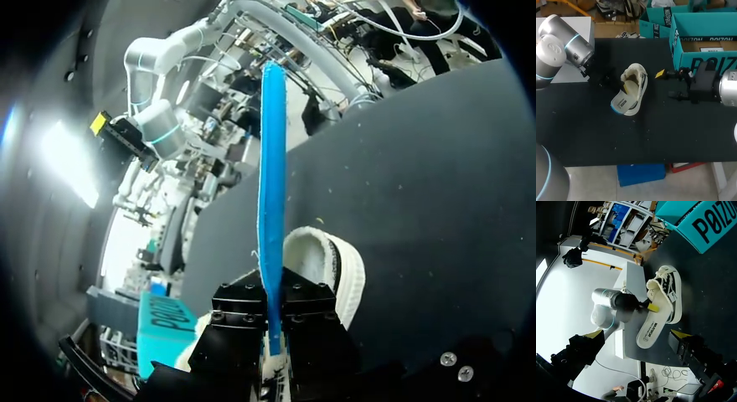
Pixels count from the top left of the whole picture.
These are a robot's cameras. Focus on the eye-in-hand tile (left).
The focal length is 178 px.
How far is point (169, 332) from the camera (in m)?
0.225
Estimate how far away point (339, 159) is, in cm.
20.9
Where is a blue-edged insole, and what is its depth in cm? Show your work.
Pixel: (269, 185)
Opposite edges: (258, 207), (284, 208)
Span in pixels = sqrt((284 - 258)**2 + (208 - 207)**2) = 26 px
True span ~ 1.2 cm
Depth = focal length * true span / span in pixels = 178 * 1.2 / 26 = 8.2 cm
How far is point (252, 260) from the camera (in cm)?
27.3
